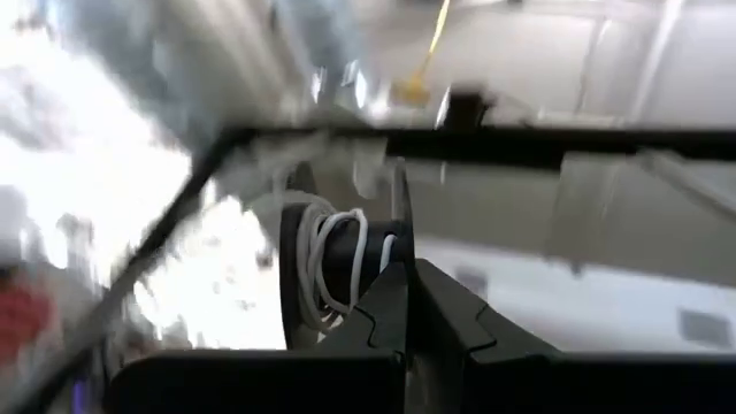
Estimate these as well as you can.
1. Looking at this photo, what's the depth of the spot at x=331, y=137?
0.62 m
2. If I drew a straight line from the spot at x=292, y=259 to the spot at x=227, y=89, how long would it be?
2.94 m
3. Which sits closer to the camera, the spot at x=696, y=268 or the spot at x=292, y=259, in this frame?
The spot at x=292, y=259
4. Depth of the spot at x=227, y=89 from the viewer?
2.72 m
5. Checking: how far is the spot at x=620, y=32 from my camera right now?
1.75 m
6. Estimate how far from the lens the spot at x=345, y=236 is.
0.12 m
7. How long would a straight line from the spot at x=331, y=137 to the spot at x=345, y=236 be?
0.51 m
